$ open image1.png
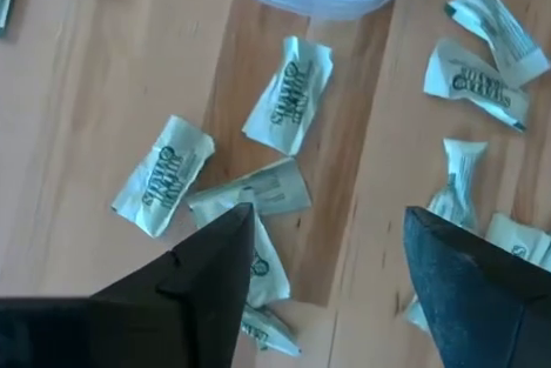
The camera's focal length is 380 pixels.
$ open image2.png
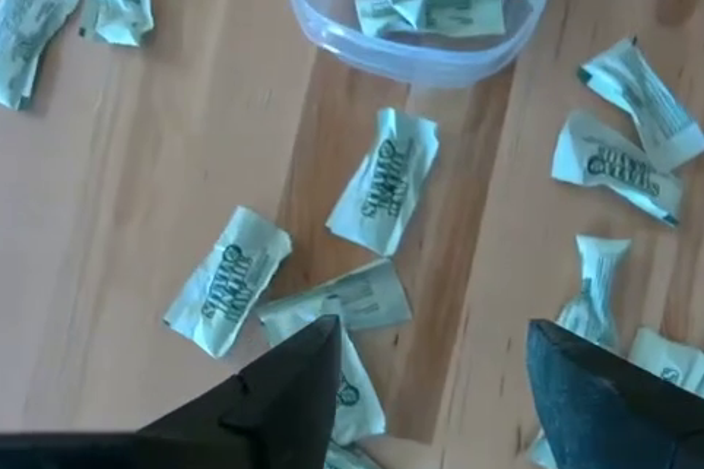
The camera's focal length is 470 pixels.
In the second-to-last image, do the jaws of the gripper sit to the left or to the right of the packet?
right
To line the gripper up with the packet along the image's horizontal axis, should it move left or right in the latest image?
left
